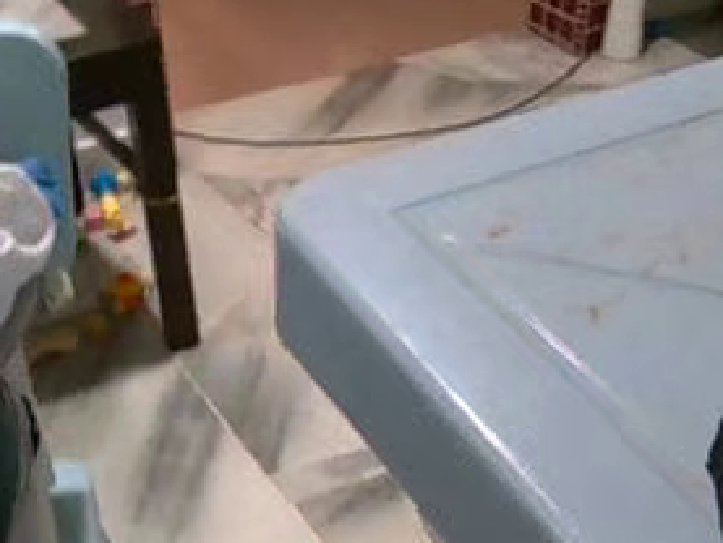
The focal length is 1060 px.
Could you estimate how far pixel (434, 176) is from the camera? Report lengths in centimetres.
29.5cm

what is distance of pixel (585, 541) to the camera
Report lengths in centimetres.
18.9cm

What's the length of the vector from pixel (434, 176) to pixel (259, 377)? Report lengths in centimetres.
113.3cm

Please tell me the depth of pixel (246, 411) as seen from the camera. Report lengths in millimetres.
1350mm

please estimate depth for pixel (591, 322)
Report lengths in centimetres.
24.2cm

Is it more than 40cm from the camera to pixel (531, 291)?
no

